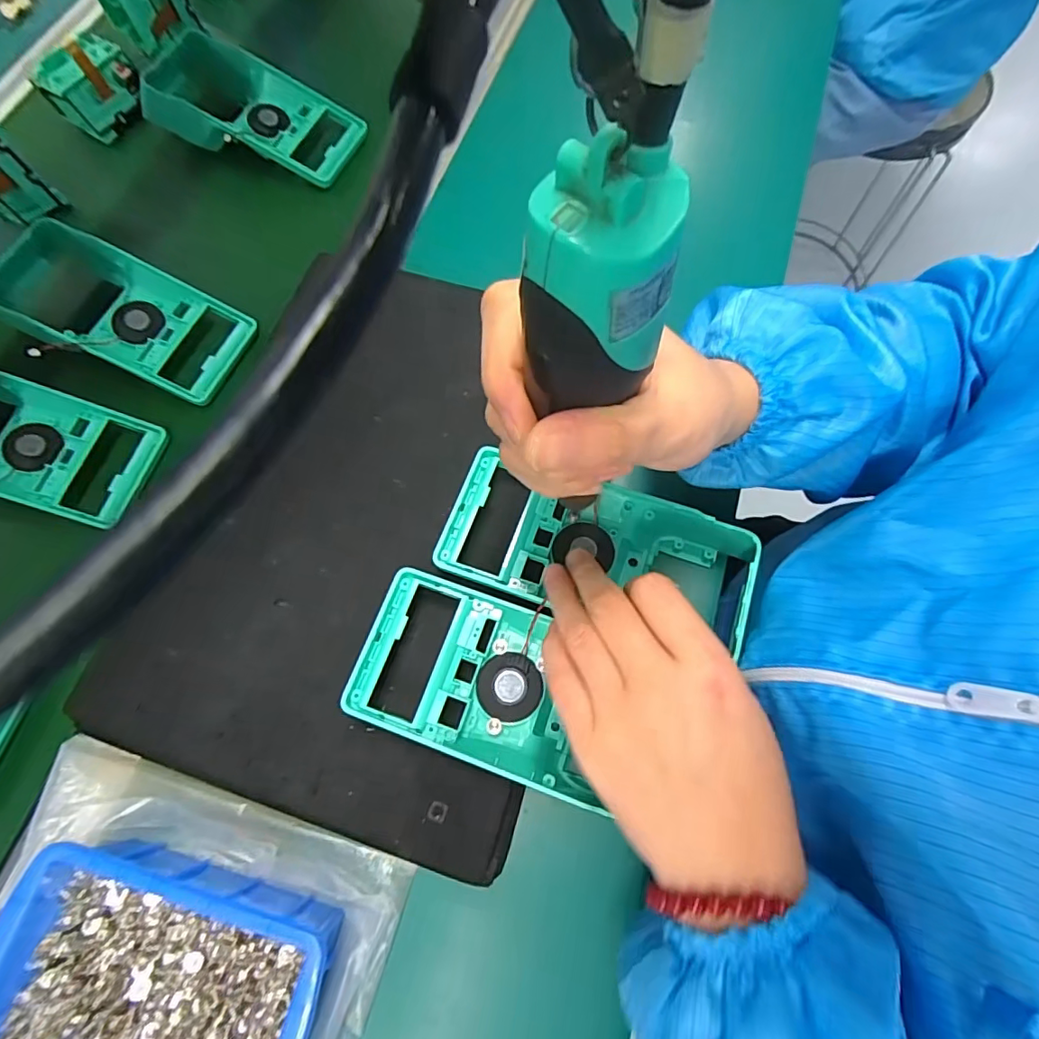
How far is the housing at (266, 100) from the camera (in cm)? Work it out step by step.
Endpoints: (150, 65), (347, 164)
Actual size ≈ 19.8 cm
Size in pixels = √((347 - 150)² + (164 - 65)²) = 220 px
Focal length ≈ 530 px
Depth = focal length · actual size / size in pixels = 530 · 19.8 / 220 = 47.7 cm
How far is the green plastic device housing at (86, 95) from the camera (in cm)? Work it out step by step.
Endpoints: (57, 48), (132, 123)
Actual size ≈ 9.8 cm
Size in pixels = √((132 - 57)² + (123 - 48)²) = 106 px
Depth = focal length · actual size / size in pixels = 530 · 9.8 / 106 = 49.0 cm
